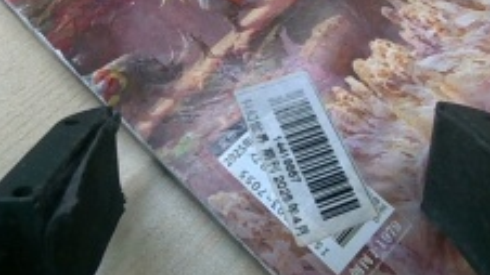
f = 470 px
In the real world, how long is the barcode sticker? Answer: 3.8 cm
For the barcode sticker, is its width over 0.9 cm? Answer: yep
